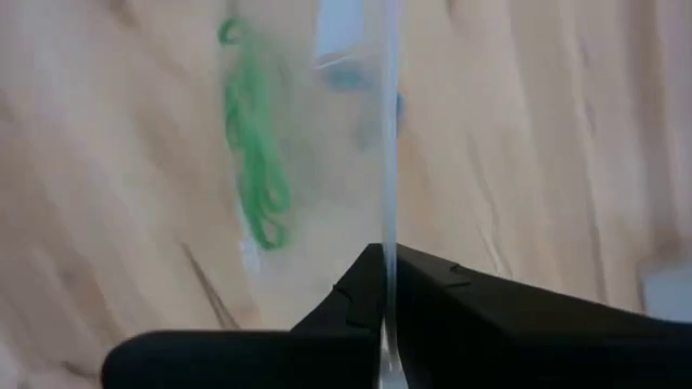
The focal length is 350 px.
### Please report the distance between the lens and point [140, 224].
19.3 centimetres

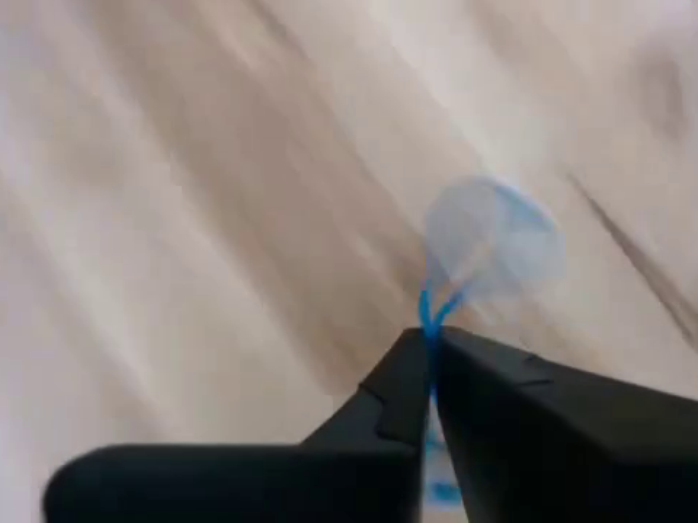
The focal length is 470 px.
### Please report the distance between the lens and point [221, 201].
13.6 centimetres

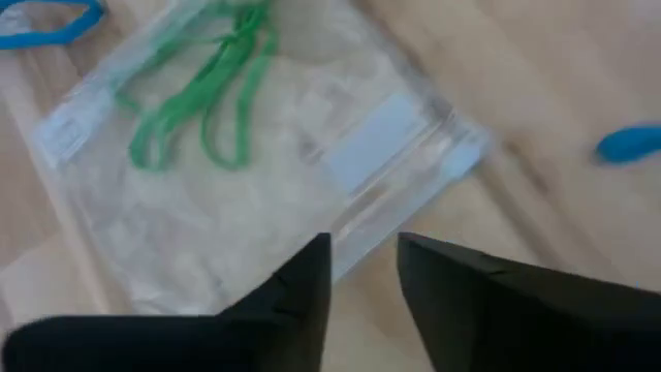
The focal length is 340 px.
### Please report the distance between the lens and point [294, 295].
6.4 centimetres

